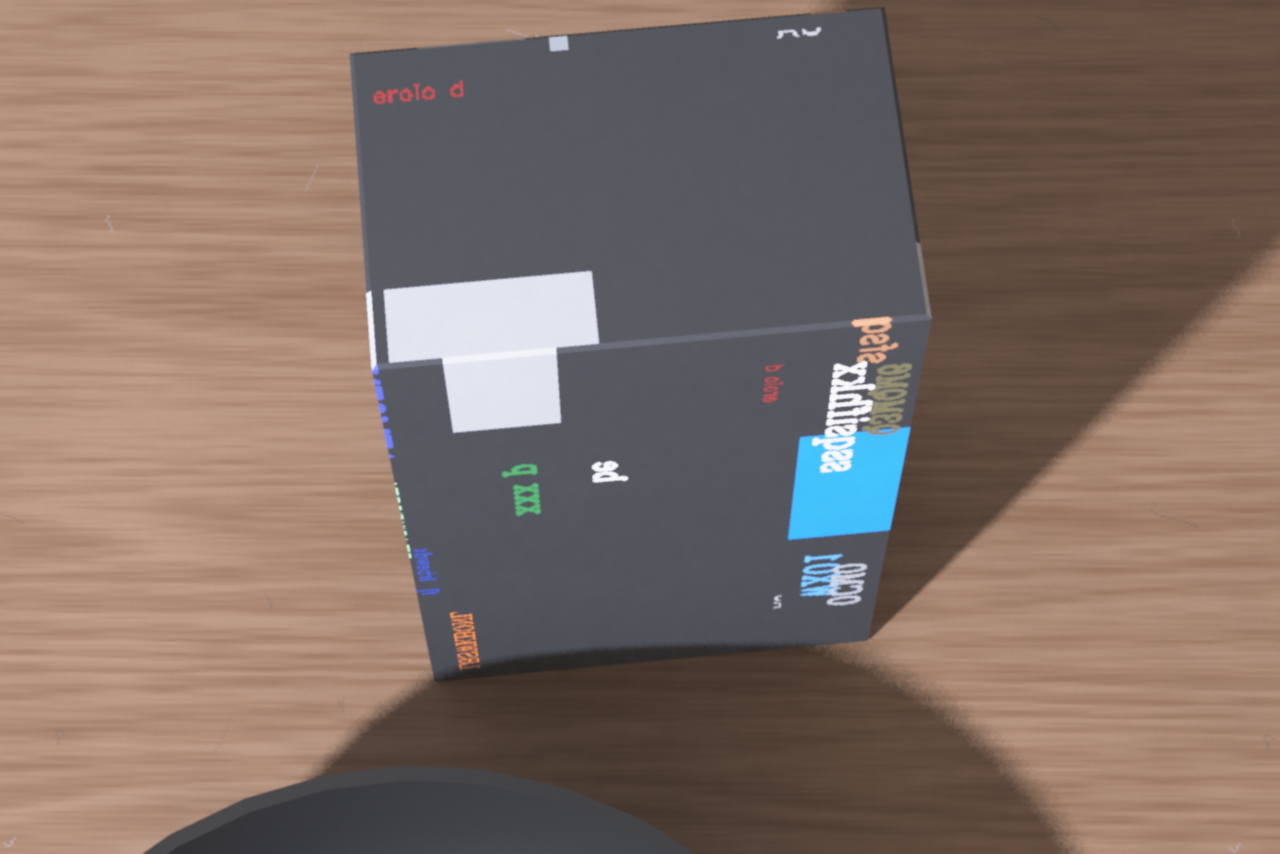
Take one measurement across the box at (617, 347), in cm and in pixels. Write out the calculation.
Actual size ≈ 9.4 cm
Opposite edges: (372, 369), (931, 320)
Apparent size = √((931 − 372)² + (369 − 320)²) = 561 px
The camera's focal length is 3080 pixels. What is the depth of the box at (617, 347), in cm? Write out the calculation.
Depth = focal length × actual size / apparent size = 3080 × 9.4 / 561 = 51.6 cm
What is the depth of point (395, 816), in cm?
61.5
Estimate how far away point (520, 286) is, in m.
0.52
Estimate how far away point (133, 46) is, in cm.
73.0
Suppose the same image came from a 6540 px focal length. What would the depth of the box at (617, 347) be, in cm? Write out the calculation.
Depth = focal length × actual size / apparent size = 6540 × 9.4 / 561 = 109.6 cm
